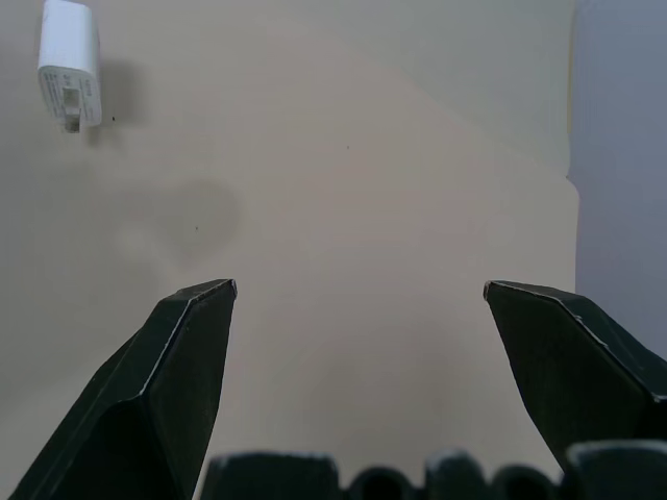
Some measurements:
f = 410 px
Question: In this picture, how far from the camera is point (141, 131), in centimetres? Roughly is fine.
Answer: 21cm

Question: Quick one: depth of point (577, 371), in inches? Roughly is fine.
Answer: 3in

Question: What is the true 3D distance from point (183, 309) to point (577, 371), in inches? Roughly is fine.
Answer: 3in

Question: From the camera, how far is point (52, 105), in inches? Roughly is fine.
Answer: 7in

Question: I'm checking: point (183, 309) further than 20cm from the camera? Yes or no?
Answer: no

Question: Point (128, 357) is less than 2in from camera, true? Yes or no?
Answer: no

